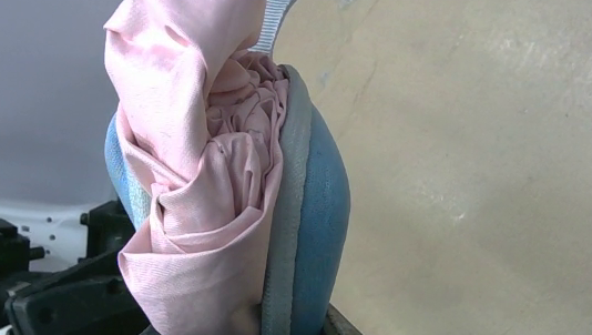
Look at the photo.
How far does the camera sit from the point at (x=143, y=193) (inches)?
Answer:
3.7
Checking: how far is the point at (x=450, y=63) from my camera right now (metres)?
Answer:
0.365
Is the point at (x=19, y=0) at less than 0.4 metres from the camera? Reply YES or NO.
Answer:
NO
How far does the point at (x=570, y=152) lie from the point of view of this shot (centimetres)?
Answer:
30.5
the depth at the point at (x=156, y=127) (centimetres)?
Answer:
8.7
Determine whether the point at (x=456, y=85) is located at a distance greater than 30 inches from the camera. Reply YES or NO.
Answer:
NO
